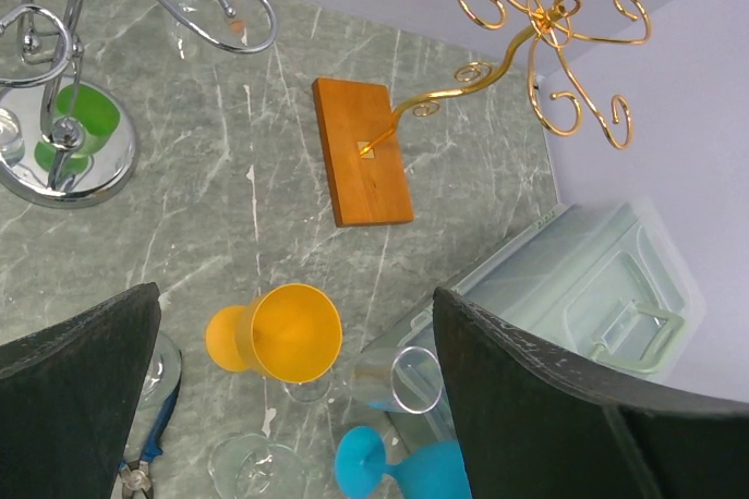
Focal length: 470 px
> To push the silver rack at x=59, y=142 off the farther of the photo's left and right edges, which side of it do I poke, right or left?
Left
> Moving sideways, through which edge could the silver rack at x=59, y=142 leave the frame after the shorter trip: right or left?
Left
